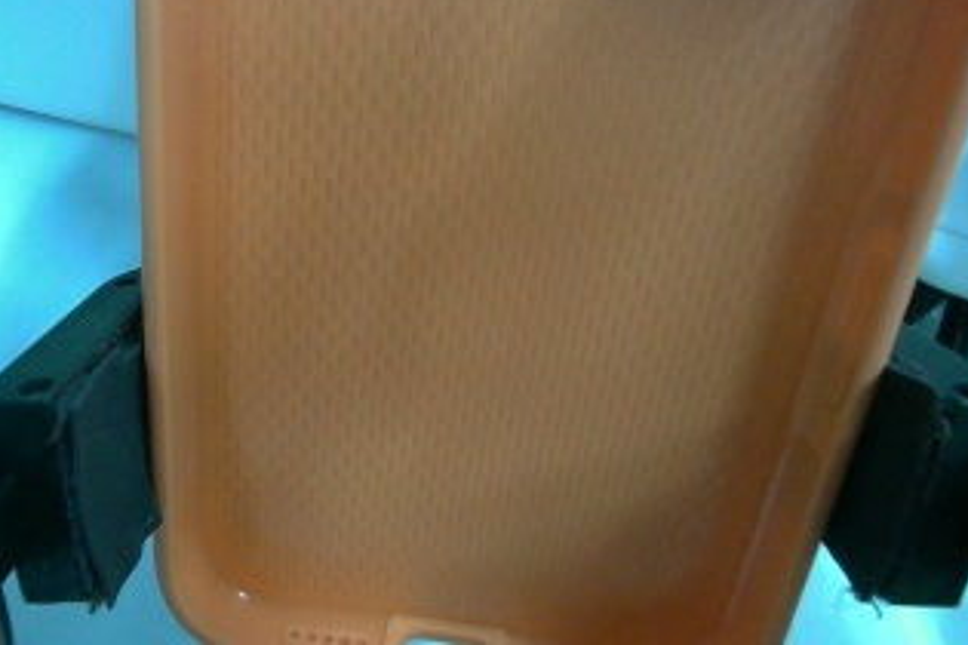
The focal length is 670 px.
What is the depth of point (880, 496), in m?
0.070
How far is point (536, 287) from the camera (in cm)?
7.8
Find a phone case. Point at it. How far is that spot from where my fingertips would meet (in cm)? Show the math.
Where the fingertips would meet: at (456, 321), depth ≈ 11.4 cm
Phone case: at (551, 142), depth ≈ 7.4 cm
Forward = object depth - fingertip depth = 7.4 - 11.4 = -4.0 cm
Right of the fingertips ≈ 0.7 cm
Down from the fingertips ≈ -2.2 cm
Straight-line distance = sqrt(forward^2 + right^2 + down^2) = sqrt((-4.0)^2 + 0.7^2 + (-2.2)^2) = 4.6 cm
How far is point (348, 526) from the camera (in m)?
0.089
